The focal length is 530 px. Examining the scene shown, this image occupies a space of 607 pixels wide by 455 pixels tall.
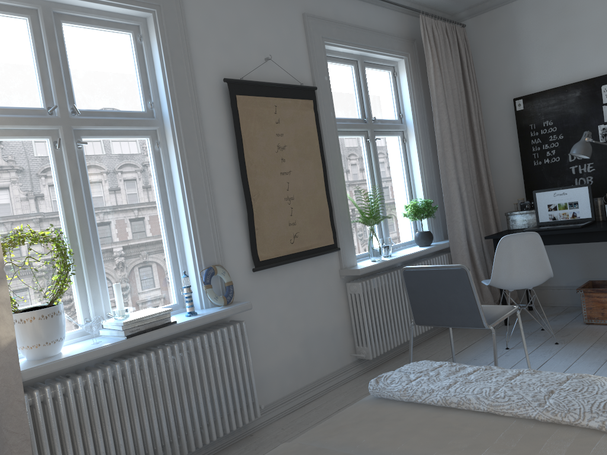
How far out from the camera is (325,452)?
4.46 feet

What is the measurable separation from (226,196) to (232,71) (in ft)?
2.49

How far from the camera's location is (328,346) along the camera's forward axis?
354 centimetres

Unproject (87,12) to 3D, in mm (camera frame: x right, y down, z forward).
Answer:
(-1065, -1109, 2590)

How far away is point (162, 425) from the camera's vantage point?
2.48 m

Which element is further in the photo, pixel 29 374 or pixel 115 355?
pixel 115 355

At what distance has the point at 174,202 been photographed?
286 cm

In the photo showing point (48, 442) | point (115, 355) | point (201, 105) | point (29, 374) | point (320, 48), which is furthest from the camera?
point (320, 48)

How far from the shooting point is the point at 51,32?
2.46m

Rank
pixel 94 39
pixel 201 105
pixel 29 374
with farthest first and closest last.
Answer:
pixel 201 105 → pixel 94 39 → pixel 29 374

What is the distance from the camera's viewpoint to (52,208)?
2.45 meters

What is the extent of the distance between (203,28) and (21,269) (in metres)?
1.64

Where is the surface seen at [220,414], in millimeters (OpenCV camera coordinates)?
(-434, 931, 2758)

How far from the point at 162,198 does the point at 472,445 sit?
6.78 ft

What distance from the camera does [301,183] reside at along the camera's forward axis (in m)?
3.42

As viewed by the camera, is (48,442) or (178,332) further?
(178,332)

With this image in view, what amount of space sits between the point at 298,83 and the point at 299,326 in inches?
63.3

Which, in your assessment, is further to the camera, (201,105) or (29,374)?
(201,105)

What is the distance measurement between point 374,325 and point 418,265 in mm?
755

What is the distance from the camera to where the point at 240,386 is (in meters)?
2.82

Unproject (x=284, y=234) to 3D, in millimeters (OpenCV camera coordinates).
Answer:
(-120, -14, 3287)

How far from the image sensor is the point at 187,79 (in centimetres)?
287

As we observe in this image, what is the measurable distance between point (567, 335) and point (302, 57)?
2768mm
